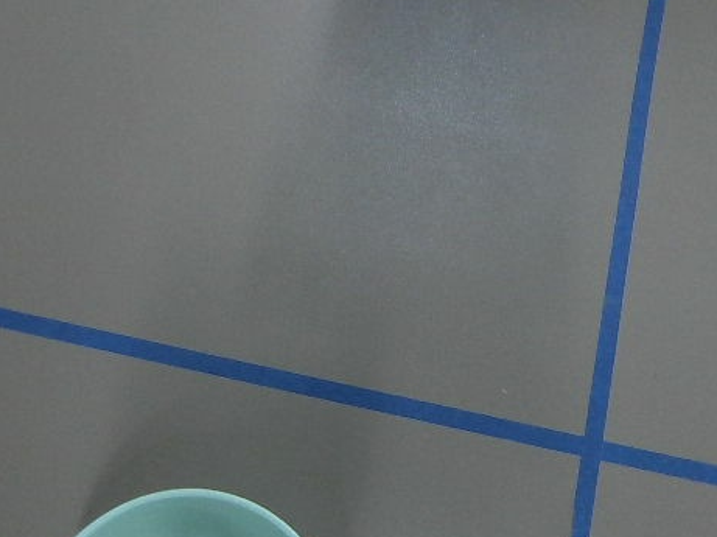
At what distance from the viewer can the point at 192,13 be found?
0.416 metres

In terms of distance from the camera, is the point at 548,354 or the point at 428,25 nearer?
the point at 548,354

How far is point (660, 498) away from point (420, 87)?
0.837 ft

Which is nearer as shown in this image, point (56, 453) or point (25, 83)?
point (56, 453)

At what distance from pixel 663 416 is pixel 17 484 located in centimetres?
33.2

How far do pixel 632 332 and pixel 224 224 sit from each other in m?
0.228

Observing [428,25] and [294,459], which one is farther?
[428,25]

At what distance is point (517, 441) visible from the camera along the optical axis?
373 millimetres

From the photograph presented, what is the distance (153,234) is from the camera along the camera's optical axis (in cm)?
39.1

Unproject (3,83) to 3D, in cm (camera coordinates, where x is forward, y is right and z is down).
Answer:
(40.6, -20.1, -10.5)

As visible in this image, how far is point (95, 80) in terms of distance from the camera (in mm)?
407

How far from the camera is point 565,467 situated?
37.1 centimetres

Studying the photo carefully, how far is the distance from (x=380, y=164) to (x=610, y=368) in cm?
16.6

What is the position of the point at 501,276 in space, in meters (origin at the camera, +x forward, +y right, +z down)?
(0.390, 0.078, 0.004)

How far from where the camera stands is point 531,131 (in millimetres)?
406

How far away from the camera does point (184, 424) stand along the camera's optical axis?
0.372 metres

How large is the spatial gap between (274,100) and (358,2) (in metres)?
0.079

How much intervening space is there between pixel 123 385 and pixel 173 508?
79 mm

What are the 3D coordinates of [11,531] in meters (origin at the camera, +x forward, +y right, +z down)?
(0.361, -0.171, 0.130)

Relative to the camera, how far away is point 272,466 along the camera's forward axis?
0.369 meters

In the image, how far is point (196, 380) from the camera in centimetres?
37.6
